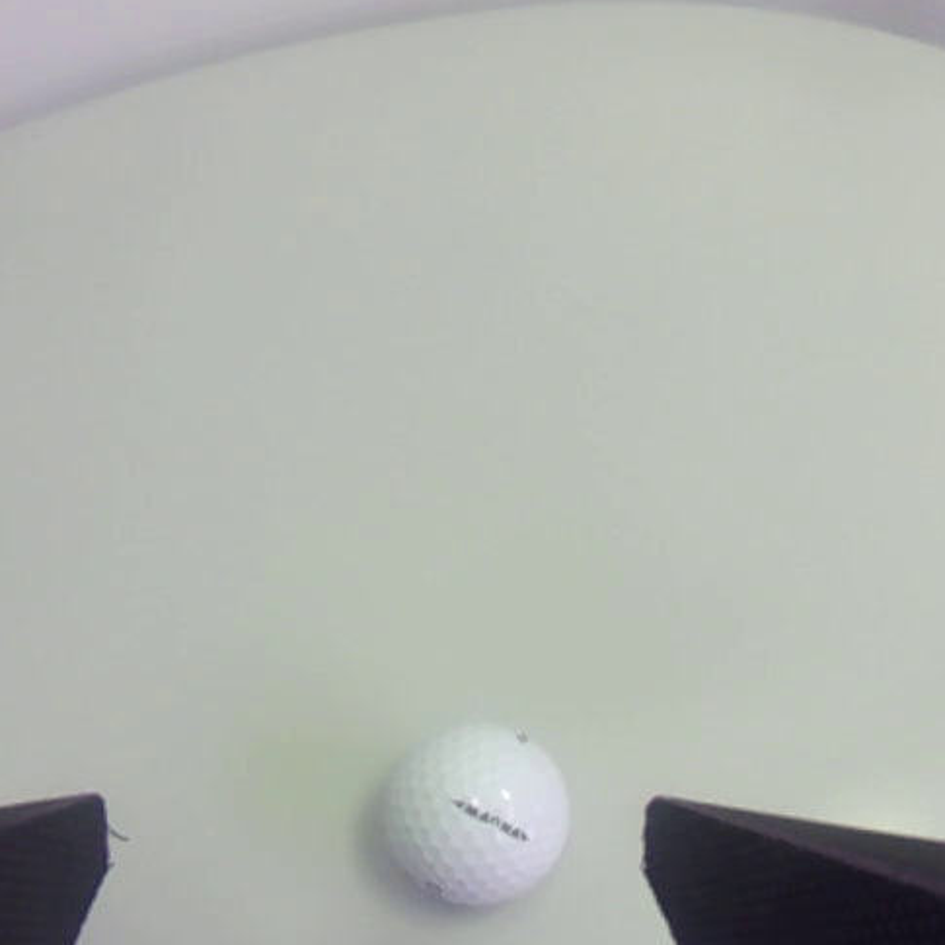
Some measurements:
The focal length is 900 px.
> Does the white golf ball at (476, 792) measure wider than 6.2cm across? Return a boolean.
False
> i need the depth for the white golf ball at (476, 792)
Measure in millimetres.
Maybe 193mm.
